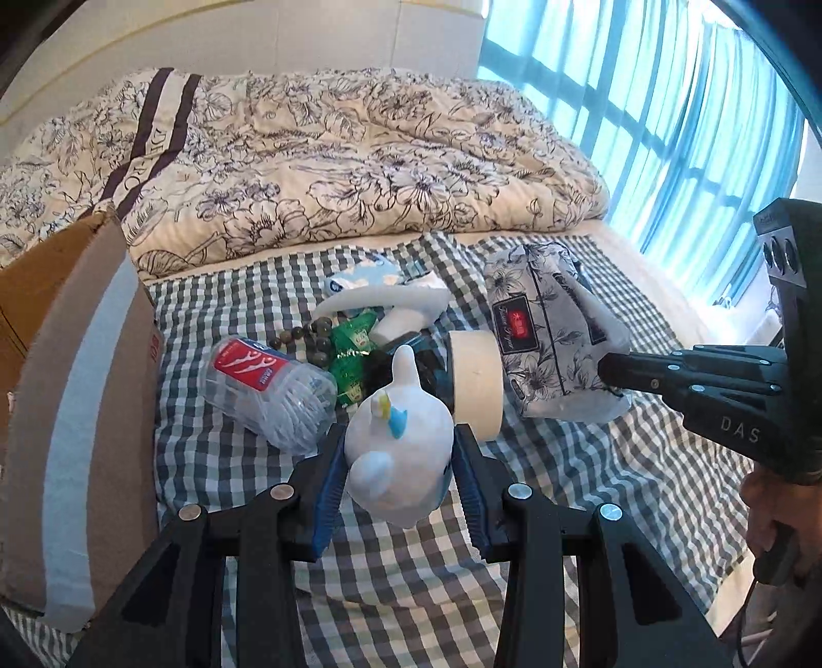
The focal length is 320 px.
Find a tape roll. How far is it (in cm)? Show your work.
Pixel: (477, 386)
Edges: (453, 387), (503, 384)
Span in pixels = sqrt((503 - 453)^2 + (387 - 384)^2) = 50 px
Physical span: about 3.1 cm
Depth = focal length * physical span / span in pixels = 320 * 3.1 / 50 = 19.8 cm
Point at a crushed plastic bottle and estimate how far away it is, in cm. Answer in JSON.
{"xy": [272, 390], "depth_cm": 18.5}
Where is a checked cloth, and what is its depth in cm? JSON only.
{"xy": [590, 487], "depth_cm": 20.6}
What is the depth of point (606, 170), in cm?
136.8
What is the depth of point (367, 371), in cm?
23.5
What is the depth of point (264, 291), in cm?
31.9
